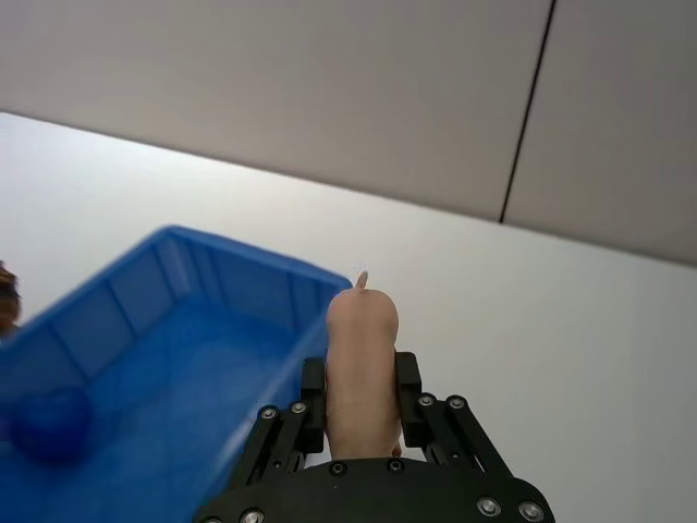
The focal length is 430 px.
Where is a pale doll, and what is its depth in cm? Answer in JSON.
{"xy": [364, 326], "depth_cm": 16.9}
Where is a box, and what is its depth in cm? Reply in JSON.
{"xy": [218, 241], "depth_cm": 34.0}
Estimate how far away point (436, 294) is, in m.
0.39
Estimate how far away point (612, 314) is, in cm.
36.7
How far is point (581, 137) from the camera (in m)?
0.40
